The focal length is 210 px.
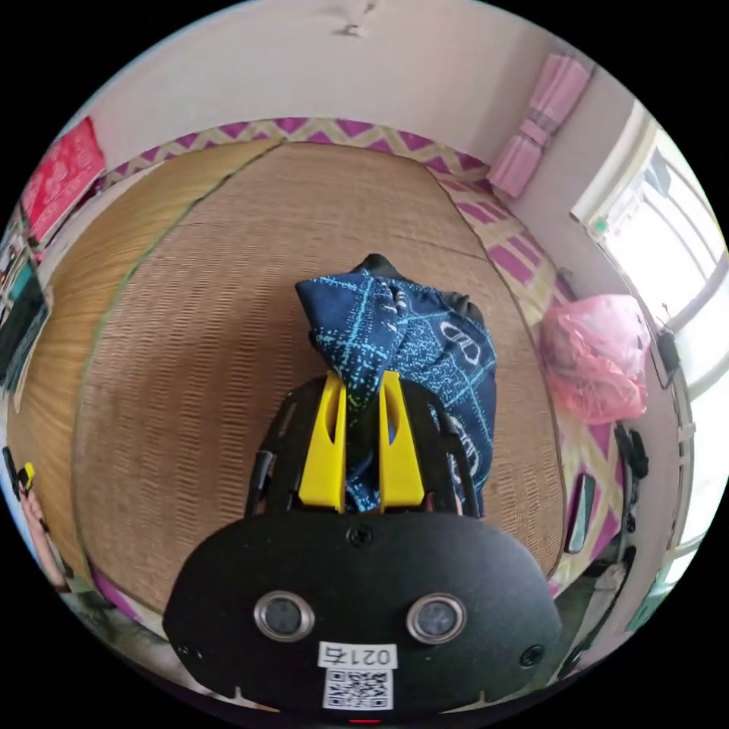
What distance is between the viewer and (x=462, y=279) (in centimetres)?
52.2

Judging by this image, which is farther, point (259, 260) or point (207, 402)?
point (259, 260)

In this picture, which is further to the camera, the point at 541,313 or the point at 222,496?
the point at 541,313

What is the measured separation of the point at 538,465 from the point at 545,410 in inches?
5.69

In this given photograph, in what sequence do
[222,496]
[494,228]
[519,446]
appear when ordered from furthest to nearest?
1. [494,228]
2. [519,446]
3. [222,496]

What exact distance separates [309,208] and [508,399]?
0.727 meters

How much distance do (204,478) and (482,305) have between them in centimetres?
67.4

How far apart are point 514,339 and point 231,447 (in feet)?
2.111

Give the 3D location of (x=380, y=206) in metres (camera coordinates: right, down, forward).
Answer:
(0.048, -0.557, 0.599)

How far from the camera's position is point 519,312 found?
54.0 cm

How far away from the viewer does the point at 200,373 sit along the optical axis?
0.894 ft

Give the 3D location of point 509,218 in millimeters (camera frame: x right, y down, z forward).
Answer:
(942, -998, 989)

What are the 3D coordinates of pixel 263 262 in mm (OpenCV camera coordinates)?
(-217, -232, 390)

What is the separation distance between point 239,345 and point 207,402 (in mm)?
104

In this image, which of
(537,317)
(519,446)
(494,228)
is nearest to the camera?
(519,446)

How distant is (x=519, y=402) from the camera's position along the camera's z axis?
0.394 m

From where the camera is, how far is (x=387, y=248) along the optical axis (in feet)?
1.627

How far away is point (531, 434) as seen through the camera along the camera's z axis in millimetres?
366

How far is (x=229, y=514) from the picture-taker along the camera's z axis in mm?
207

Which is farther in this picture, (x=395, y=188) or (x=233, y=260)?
(x=395, y=188)

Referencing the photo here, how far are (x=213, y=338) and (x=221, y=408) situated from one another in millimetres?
125

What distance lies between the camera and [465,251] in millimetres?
600

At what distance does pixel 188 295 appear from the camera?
32.0 centimetres
